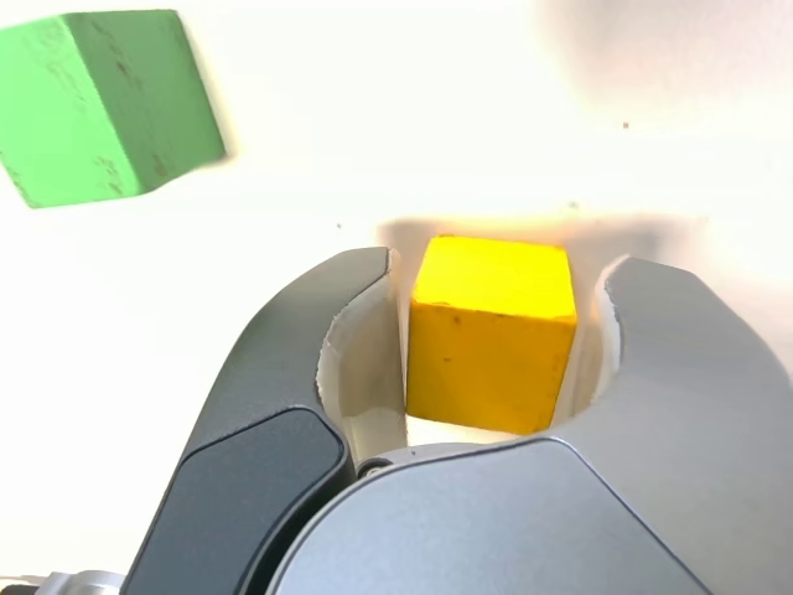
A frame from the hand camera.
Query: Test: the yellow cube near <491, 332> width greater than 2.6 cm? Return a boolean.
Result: True
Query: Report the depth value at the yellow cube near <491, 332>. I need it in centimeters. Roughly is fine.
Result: Roughly 11 cm.
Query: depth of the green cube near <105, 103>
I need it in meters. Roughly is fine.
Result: Close to 0.11 m.
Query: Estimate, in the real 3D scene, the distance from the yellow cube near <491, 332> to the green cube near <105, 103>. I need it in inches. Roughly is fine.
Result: It's about 4 in.
